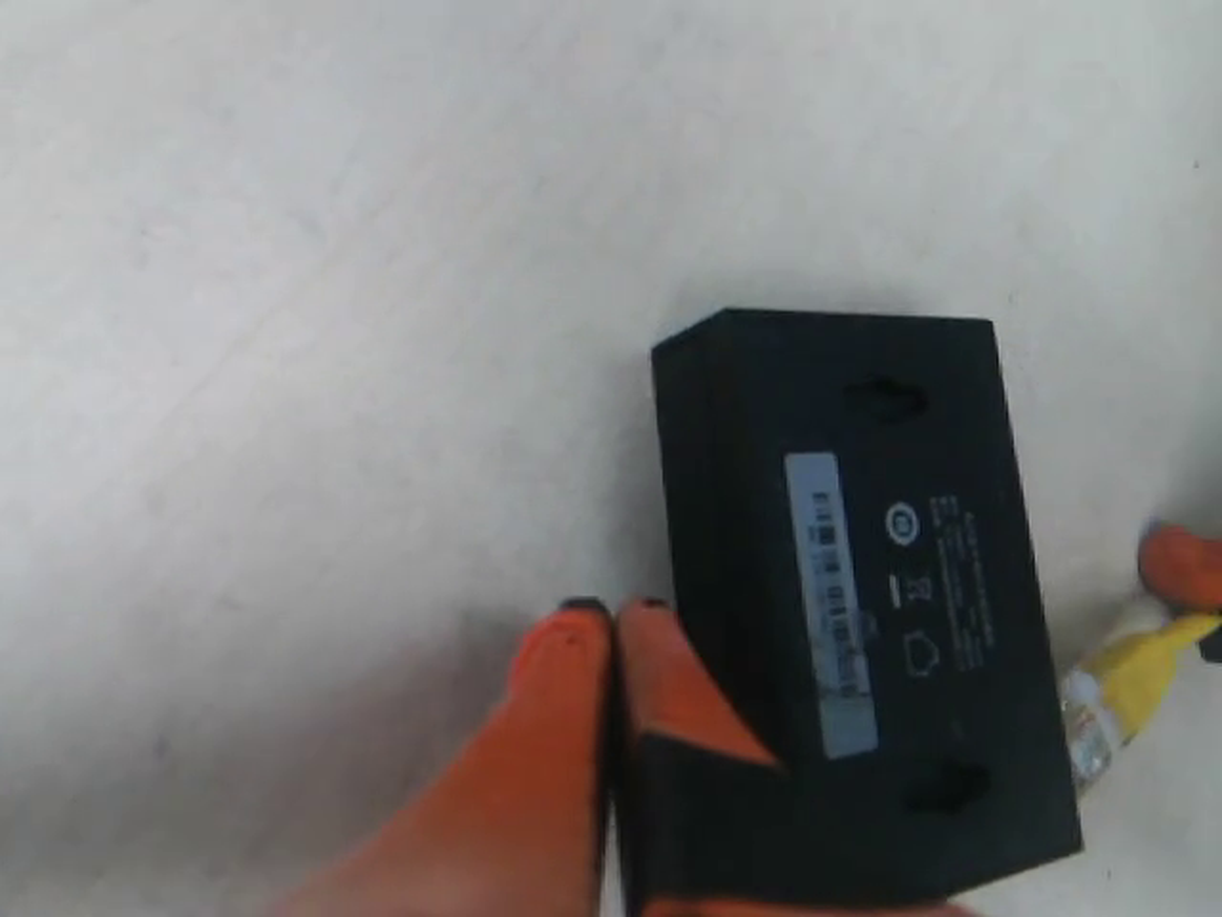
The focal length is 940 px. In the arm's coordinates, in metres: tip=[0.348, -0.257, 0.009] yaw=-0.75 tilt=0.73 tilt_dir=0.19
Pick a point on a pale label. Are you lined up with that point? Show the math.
Pale label: at (833, 602)
Where the gripper would land, going straight down: (582, 662)
Error right in the picture ≈ 0.022 m
Error up in the picture ≈ 0.008 m
Picture right, in the arm's axes = (cos(yaw), sin(yaw)) = (cos(-0.75), sin(-0.75)) = (0.732, -0.682)
Picture up, in the arm's axes = (-sin(yaw), cos(yaw)) = (0.682, 0.732)
Move = error right × picture right + error up × picture up = 0.022 × (0.732, -0.682) + 0.008 × (0.682, 0.732) = (0.022, -0.009) m
New position = tip + move = (0.348, -0.257) + (0.022, -0.009) = (0.370, -0.266) m
Distance to move = √(0.022² + (-0.009)²) = 0.024 m
Lined up (within 0.02 m)? 0.024 ≥ 0.02, so no
